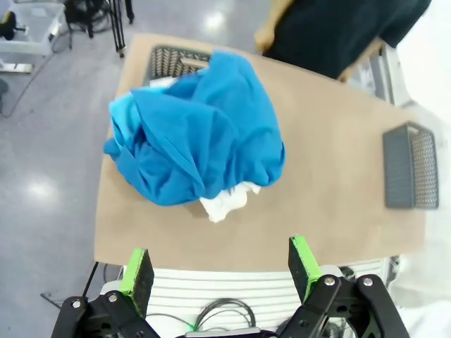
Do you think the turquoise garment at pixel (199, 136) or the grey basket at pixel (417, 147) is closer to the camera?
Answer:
I'd say the turquoise garment.
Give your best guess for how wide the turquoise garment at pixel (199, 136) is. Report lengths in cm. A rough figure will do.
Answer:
My estimate is 20 cm.
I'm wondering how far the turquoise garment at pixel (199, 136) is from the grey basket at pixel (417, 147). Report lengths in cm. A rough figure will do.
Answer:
About 96 cm apart.
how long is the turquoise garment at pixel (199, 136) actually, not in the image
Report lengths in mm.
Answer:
I make the turquoise garment at pixel (199, 136) about 288 mm.
